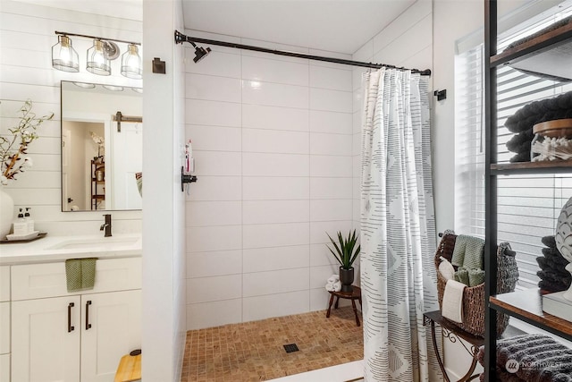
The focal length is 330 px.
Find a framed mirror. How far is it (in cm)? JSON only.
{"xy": [101, 147], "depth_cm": 238.1}
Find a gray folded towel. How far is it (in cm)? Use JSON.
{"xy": [80, 274], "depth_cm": 192.6}
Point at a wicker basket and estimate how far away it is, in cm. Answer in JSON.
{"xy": [478, 290], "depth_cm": 145.2}
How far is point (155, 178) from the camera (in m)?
1.634
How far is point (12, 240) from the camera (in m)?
2.092
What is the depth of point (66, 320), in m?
1.926
